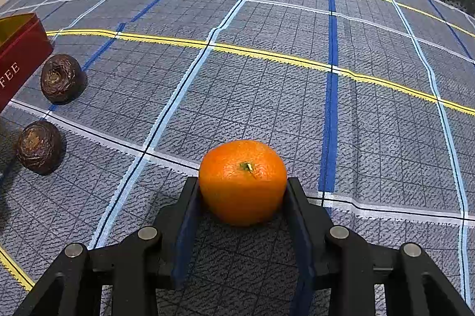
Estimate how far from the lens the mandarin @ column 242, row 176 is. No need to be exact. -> 10cm or so.
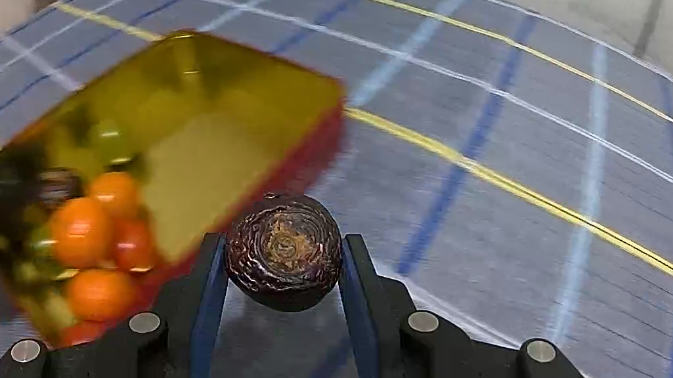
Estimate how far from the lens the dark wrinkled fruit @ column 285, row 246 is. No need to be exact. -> 11cm or so.
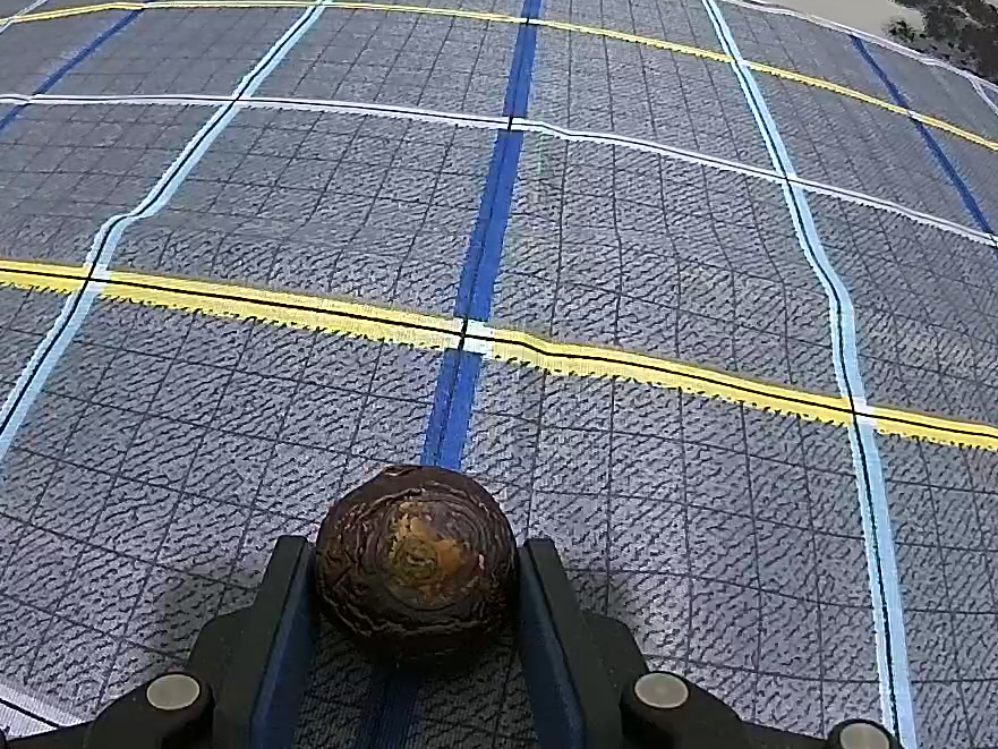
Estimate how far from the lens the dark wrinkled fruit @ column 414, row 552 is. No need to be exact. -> 11cm or so.
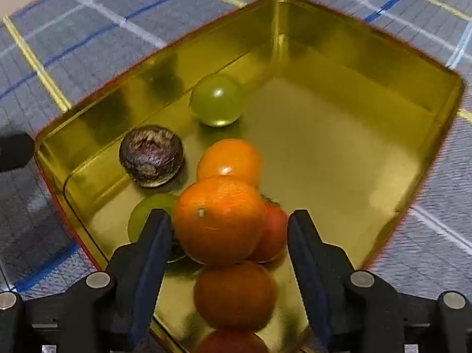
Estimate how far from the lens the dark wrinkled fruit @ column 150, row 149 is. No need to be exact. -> 19cm or so.
